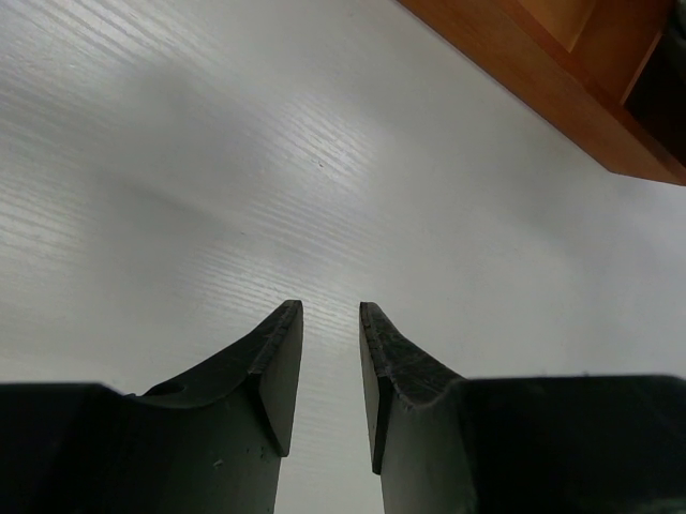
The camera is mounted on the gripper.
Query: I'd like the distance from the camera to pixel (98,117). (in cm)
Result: 15.6 cm from the camera.
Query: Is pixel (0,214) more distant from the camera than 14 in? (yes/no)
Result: no
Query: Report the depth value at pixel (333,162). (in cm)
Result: Roughly 20.0 cm from the viewpoint.
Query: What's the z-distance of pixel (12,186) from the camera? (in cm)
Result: 15.3 cm, roughly.
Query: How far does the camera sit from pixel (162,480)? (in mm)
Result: Its depth is about 46 mm.
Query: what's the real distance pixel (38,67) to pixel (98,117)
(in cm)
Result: Somewhere around 2.2 cm.
